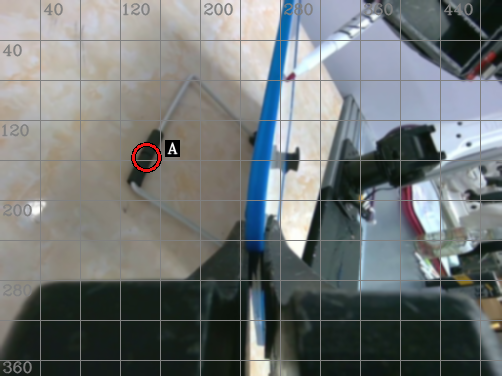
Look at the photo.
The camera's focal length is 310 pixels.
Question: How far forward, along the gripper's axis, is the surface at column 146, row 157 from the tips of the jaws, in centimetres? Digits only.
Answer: 9.1

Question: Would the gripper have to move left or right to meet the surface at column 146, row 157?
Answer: left

